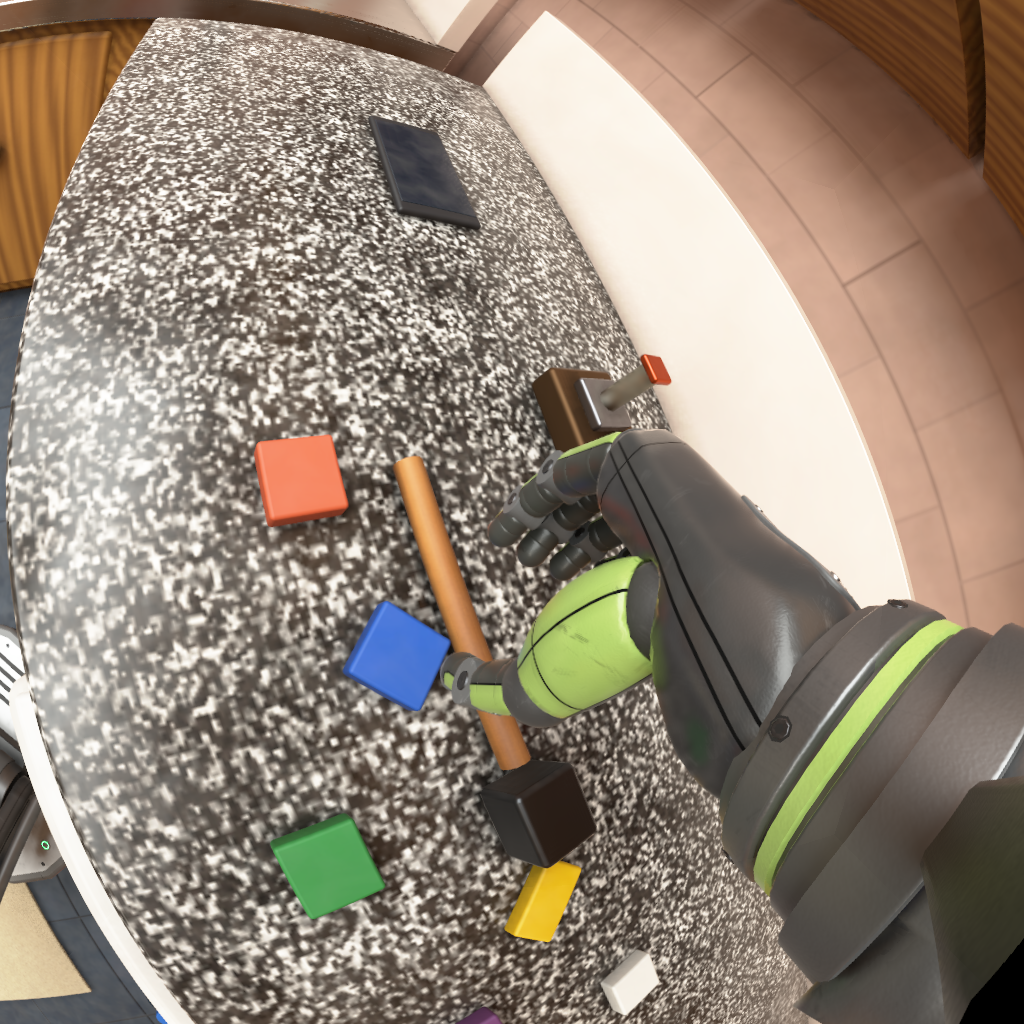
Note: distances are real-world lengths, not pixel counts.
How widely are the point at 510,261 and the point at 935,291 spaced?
76.6cm

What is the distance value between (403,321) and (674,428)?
0.36m

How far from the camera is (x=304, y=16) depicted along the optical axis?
52.0 cm

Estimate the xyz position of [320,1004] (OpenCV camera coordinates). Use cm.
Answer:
(-12.0, 30.8, 16.5)

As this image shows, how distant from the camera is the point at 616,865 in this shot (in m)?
0.33

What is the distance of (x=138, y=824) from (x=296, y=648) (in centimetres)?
14.8

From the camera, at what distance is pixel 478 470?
0.38m

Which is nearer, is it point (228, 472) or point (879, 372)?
point (228, 472)

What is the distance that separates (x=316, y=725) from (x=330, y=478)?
15.2 centimetres

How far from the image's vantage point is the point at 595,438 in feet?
1.39

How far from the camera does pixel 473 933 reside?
9.47 inches

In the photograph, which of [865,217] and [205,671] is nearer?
[205,671]

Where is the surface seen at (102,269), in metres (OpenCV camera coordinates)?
(-0.306, -0.181, 0.230)

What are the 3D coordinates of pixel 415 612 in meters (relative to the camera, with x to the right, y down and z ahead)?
(-0.064, 0.067, 0.308)

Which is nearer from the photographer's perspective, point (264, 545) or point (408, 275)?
point (264, 545)

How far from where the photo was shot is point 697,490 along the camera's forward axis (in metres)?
0.10

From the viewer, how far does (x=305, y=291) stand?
0.33 meters

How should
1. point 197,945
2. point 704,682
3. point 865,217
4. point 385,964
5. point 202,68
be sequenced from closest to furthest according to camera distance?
point 704,682, point 197,945, point 385,964, point 202,68, point 865,217

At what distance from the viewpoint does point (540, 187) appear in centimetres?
63.6

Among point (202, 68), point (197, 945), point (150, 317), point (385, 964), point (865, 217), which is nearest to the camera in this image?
point (197, 945)

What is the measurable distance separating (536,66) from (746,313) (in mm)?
638

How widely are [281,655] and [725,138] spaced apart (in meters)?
1.23

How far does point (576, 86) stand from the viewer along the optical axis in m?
0.56
